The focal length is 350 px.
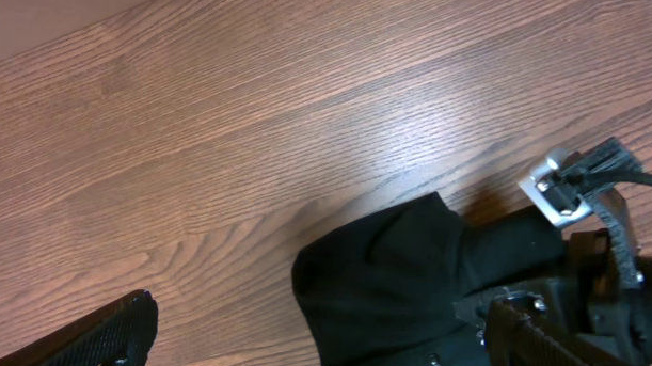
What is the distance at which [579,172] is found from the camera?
0.18m

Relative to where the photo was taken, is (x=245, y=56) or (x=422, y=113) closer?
(x=422, y=113)

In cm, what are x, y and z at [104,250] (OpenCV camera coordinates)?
(-23.6, 7.2, 36.3)

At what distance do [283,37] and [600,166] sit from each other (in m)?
0.28

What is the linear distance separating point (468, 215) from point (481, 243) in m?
0.09

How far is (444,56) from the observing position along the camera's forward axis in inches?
12.94

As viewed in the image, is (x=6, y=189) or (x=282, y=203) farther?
(x=6, y=189)

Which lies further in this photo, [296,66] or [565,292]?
[296,66]

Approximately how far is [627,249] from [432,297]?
11.2 cm

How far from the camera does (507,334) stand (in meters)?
0.08

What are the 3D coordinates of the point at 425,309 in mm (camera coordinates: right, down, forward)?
(69, 88, 239)

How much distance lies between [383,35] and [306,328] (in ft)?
0.96

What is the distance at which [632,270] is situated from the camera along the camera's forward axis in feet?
0.59

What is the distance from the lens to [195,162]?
35.4cm

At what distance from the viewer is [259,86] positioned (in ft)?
1.15

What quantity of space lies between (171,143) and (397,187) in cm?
23.5

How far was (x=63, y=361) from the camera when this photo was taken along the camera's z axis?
0.06m

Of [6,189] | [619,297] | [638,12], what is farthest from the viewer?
[6,189]

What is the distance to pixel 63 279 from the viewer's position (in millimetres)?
368

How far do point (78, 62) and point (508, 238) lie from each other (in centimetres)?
45.0

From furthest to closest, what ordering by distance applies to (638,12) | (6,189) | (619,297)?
(6,189) → (638,12) → (619,297)

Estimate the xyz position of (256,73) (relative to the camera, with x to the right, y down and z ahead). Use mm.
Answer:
(-70, -111, 350)

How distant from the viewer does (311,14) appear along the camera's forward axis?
1.134ft
